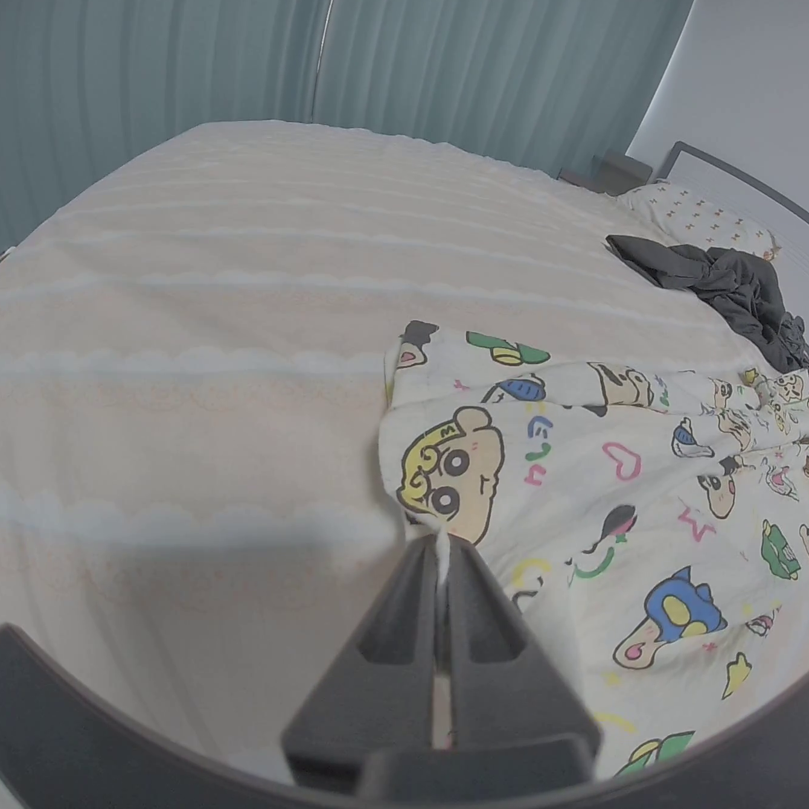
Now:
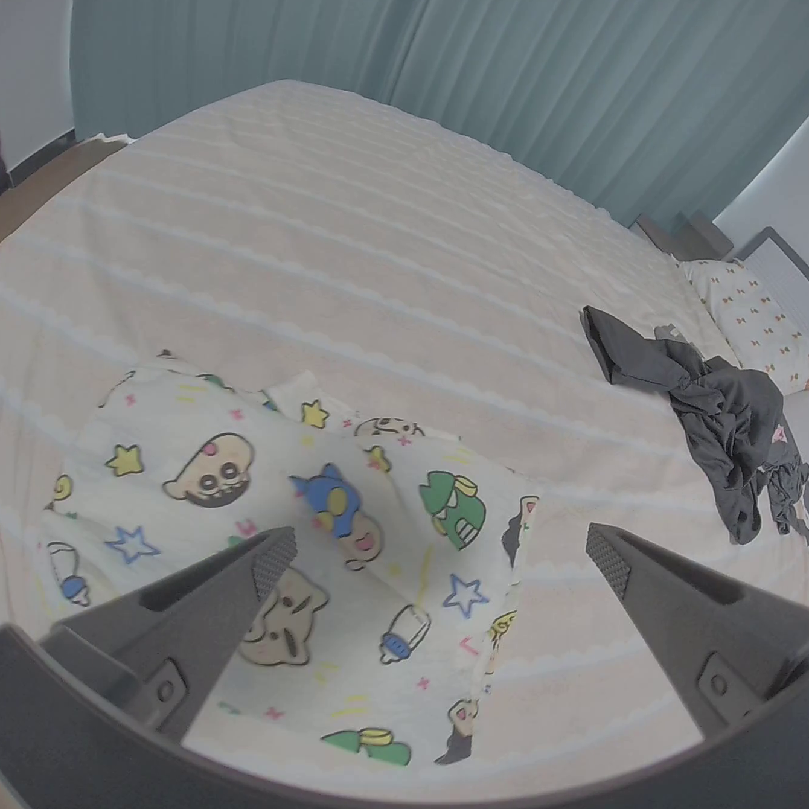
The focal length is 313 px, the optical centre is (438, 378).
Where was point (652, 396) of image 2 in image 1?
[685, 292]
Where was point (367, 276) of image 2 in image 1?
[458, 237]
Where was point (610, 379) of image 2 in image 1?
[659, 284]
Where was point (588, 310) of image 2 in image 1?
[611, 239]
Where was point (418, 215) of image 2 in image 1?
[440, 191]
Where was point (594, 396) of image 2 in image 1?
[661, 298]
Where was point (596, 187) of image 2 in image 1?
[517, 152]
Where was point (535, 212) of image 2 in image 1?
[506, 179]
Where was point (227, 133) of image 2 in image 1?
[193, 160]
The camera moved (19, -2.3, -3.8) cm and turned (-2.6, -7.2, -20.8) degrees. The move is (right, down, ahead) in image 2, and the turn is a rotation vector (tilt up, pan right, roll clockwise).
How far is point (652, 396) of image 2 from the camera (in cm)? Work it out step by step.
In image 1: (685, 292)
Lens distortion: too large to triangulate
Depth by eye ≈ 43.3 cm
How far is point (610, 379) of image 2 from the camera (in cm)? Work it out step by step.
In image 1: (659, 284)
Lens distortion: too large to triangulate
Depth by eye ≈ 40.3 cm
